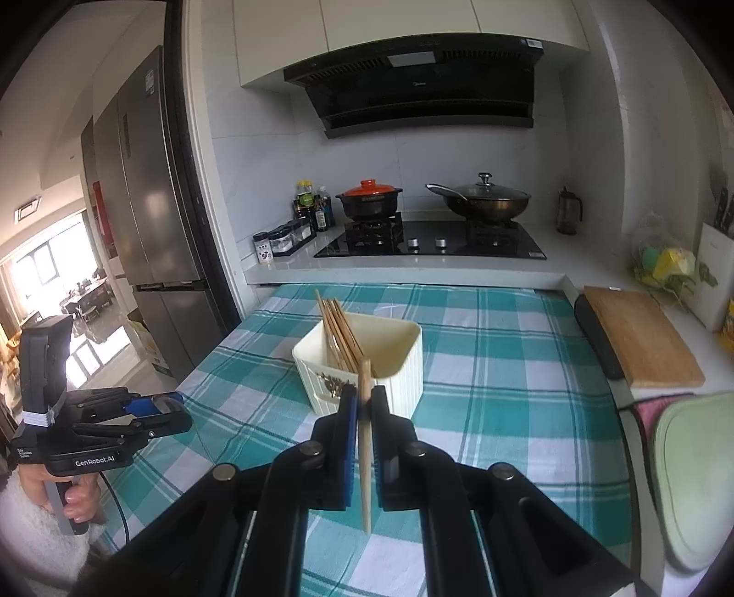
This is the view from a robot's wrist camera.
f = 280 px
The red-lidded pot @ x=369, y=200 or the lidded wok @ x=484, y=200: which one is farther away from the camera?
red-lidded pot
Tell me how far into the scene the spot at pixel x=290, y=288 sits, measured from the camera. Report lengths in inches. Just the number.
34.7
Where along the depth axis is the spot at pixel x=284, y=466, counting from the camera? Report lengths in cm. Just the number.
7.0
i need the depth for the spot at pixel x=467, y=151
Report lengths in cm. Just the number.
99.3
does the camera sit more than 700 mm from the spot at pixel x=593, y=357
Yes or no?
no
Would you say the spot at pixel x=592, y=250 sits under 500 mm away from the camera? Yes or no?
no
